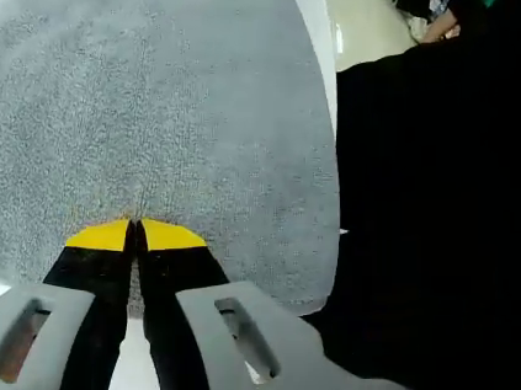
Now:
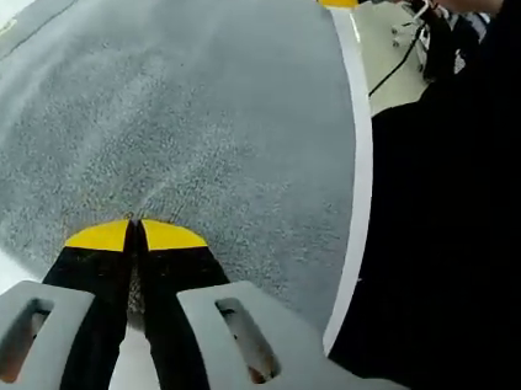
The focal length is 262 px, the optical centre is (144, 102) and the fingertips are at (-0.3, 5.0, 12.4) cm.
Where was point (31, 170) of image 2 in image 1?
[9, 202]
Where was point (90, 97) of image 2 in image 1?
[35, 99]
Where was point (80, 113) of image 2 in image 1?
[31, 121]
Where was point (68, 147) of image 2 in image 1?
[34, 163]
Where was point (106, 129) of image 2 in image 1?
[66, 133]
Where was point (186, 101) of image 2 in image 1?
[138, 75]
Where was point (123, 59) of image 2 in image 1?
[55, 43]
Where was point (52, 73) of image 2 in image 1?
out of view
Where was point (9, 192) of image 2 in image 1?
out of view
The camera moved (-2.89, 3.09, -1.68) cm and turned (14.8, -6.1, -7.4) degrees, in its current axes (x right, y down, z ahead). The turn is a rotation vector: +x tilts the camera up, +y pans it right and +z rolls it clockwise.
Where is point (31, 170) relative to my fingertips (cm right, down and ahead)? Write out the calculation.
Same point in image 1: (9, 202)
Lens distortion: too large to triangulate
Depth ≈ 14.0 cm
Right of the camera ≈ -6.6 cm
Down from the camera ≈ 4.0 cm
Offset = (right, down, depth) - fingertips = (-6.6, 4.0, 14.0) - (-0.3, 5.0, 12.4) = (-6.3, -1.0, 1.6) cm
Between the fingers? no
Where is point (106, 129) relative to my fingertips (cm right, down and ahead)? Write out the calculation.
Same point in image 1: (66, 133)
Lens distortion: small
With the camera's turn undone = (66, 133) rotated by (-14.8, 6.1, 7.4) degrees = (84, 194)
Disparity in y = 194 - 129 = 65 px
Pixels from centre = 194 - 102 = 92 px
Depth = (focal length * move down - pixels from centre * move ahead) / disparity = (262 * 3.09 - 92 * (-1.68)) / 65 = (809.58 - (-154.56)) / 65 = 964.14 / 65 = 14.8 cm
Right of the camera = (x - centre x) * depth / focal length = (106 - 144) * 14.8 / 262 = -2.1 cm
Down from the camera = (y - centre y) * depth / focal length = (129 - 102) * 14.8 / 262 = 1.5 cm
Offset = (right, down, depth) - fingertips = (-2.1, 1.5, 14.8) - (-0.3, 5.0, 12.4) = (-1.8, -3.5, 2.4) cm
Between the fingers? no
